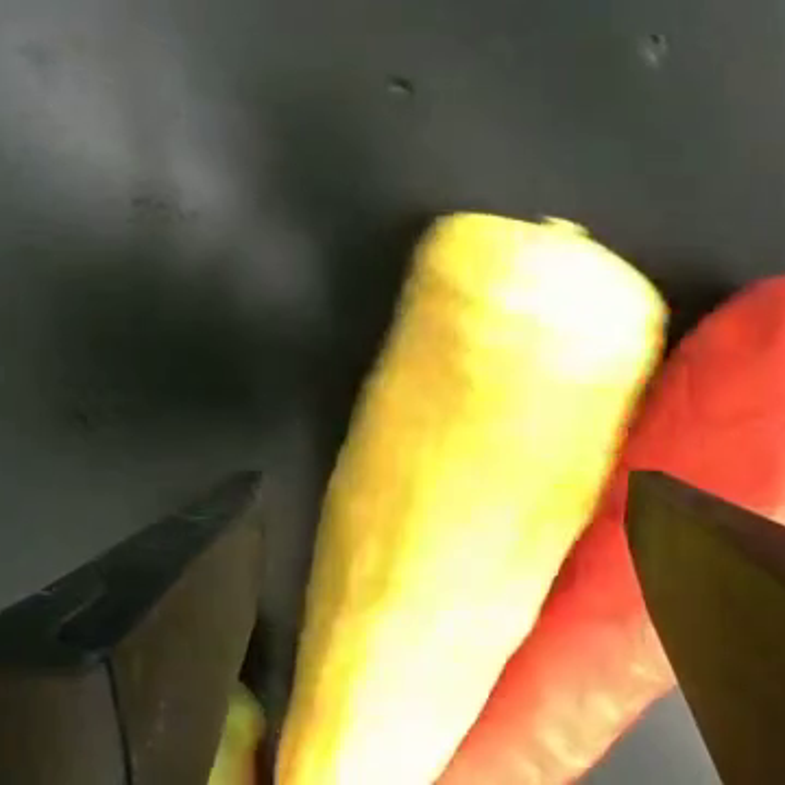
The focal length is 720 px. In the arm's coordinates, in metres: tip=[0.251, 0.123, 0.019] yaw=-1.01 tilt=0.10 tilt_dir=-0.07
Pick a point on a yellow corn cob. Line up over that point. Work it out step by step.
Yellow corn cob: pixel (524, 341)
Spot straight below the gripper: (466, 508)
Gap right in the image ≈ 0.008 m
Gap up in the image ≈ 0.027 m
Image right, in the arm's axes = (cos(yaw), sin(yaw)) = (cos(-1.01), sin(-1.01)) = (0.532, -0.847)
Image up, in the arm's axes = (-sin(yaw), cos(yaw)) = (0.847, 0.532)
Move = gap right * image right + gap up * image up = 0.008 * (0.532, -0.847) + 0.027 * (0.847, 0.532) = (0.027, 0.008) m
New position = tip + move = (0.251, 0.123) + (0.027, 0.008) = (0.278, 0.131) m
Distance to move = sqrt(0.027^2 + 0.008^2) = 0.028 m
Lined up to begin with (within 0.02 m)? 0.028 >= 0.02, so no
